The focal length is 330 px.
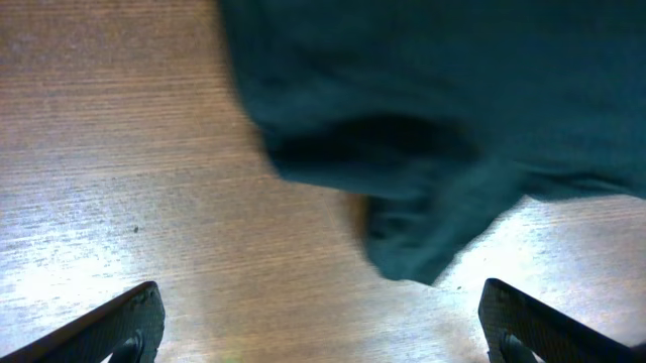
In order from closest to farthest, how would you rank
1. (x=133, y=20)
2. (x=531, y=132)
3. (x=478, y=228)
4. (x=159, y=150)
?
(x=133, y=20) → (x=159, y=150) → (x=531, y=132) → (x=478, y=228)

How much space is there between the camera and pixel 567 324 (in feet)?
0.218

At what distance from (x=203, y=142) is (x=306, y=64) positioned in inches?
2.52

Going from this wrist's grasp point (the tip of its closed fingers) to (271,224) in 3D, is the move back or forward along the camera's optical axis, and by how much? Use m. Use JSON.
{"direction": "forward", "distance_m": 0.093}

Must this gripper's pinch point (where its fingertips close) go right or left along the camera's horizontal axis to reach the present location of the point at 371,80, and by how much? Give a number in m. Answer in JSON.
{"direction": "right", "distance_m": 0.025}

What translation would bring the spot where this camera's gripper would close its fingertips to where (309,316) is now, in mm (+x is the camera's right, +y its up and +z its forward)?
(-9, -57, 125)

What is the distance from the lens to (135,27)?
5.50 inches

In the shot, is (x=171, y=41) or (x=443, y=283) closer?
(x=171, y=41)

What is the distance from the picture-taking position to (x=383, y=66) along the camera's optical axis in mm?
161

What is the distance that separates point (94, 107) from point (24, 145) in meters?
0.039

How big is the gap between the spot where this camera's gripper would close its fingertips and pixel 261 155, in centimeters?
9.5

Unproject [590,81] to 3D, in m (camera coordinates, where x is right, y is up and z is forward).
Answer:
(0.146, 0.055, 0.177)

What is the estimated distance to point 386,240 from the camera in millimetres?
198

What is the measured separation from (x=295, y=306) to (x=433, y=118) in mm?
145

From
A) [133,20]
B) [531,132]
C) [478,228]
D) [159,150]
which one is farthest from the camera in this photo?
[478,228]

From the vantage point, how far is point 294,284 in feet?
0.682

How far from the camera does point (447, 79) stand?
0.169m

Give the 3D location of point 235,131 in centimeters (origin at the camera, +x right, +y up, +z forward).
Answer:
(-4.4, 2.5, 16.4)

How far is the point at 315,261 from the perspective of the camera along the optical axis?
20.3 centimetres

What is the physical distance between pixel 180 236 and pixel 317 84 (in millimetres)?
112

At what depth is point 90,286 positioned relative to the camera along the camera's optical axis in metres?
0.188

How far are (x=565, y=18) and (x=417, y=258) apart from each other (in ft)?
0.497

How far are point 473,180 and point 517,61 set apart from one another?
0.067 m

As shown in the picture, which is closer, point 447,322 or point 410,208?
point 410,208

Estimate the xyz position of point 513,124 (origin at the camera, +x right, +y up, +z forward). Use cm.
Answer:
(10.7, 3.2, 18.3)

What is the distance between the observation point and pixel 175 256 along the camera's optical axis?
0.615 ft

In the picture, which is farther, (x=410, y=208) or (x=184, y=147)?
(x=410, y=208)
